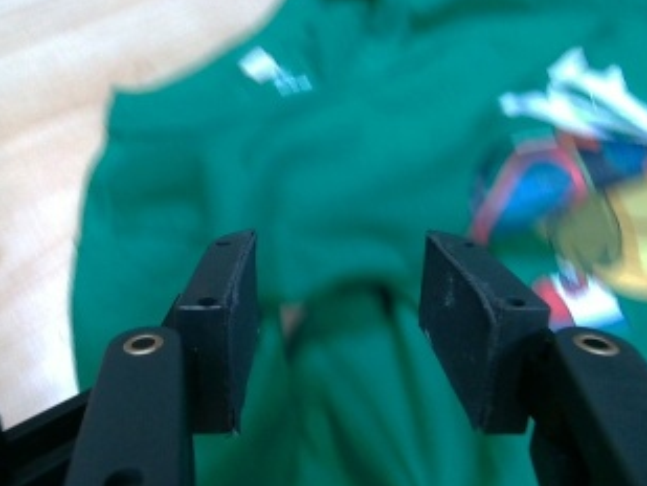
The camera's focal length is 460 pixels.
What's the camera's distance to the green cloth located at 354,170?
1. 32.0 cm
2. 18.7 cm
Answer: 2
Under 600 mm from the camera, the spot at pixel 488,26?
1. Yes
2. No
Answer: 1
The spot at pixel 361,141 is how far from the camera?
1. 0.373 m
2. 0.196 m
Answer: 2
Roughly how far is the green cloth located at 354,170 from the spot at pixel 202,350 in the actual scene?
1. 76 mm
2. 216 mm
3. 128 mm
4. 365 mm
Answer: 3
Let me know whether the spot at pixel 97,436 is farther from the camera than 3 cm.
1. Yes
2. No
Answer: 1
